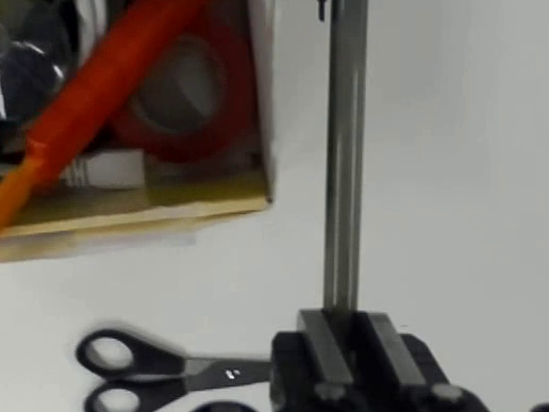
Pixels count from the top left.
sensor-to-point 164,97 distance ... 332 mm
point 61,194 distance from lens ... 289 mm
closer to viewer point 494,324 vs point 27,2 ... Point 27,2
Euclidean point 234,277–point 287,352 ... 205 mm
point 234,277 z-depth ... 351 mm
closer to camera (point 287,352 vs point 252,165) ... Point 287,352
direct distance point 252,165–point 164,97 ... 50 mm
